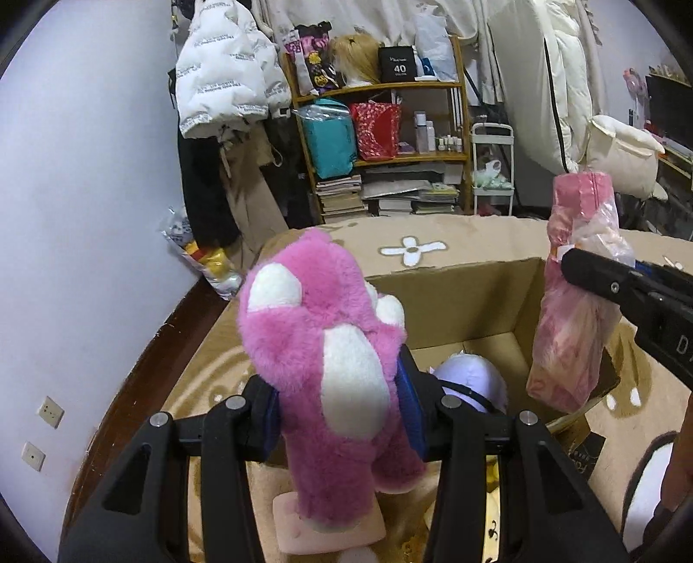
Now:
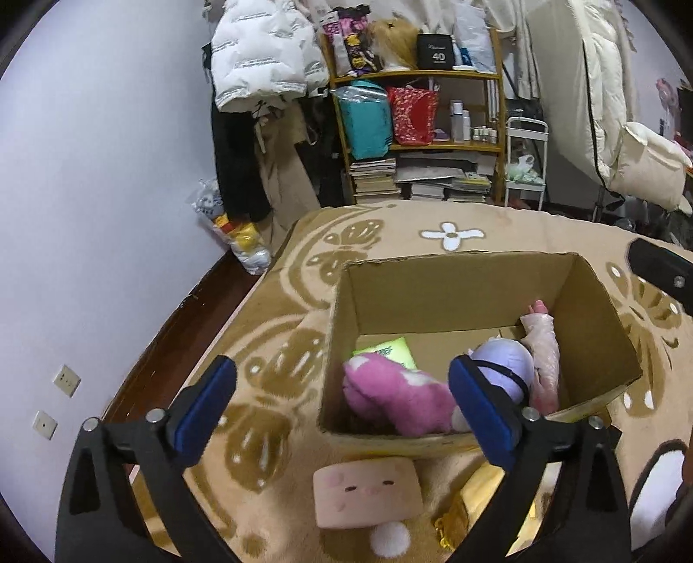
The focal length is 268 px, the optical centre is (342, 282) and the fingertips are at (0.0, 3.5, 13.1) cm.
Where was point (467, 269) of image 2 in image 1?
[423, 285]
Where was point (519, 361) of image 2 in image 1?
[478, 378]
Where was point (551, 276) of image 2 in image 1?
[512, 285]
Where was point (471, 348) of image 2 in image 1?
[432, 366]
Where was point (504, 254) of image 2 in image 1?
[458, 267]
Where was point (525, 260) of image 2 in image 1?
[481, 272]
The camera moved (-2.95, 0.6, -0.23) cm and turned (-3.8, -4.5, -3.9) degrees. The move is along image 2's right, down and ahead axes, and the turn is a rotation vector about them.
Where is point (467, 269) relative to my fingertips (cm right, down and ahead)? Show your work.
Same point in image 1: (423, 285)
Lens distortion: too large to triangulate
Depth by eye ≈ 21.5 cm
Right of the camera ≈ 11.0 cm
Down from the camera ≈ -1.1 cm
From the fingertips = (right, down, depth) - fingertips = (11.0, -1.1, 21.5) - (0.0, 3.5, 13.1) = (11.0, -4.6, 8.4) cm
Between the fingers? no
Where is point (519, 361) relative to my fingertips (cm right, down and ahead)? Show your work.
Same point in image 1: (478, 378)
Lens distortion: too large to triangulate
Depth by eye ≈ 18.7 cm
Right of the camera ≈ 15.3 cm
Down from the camera ≈ 6.8 cm
From the fingertips = (right, down, depth) - fingertips = (15.3, 6.8, 18.7) - (0.0, 3.5, 13.1) = (15.3, 3.3, 5.6) cm
Between the fingers? no
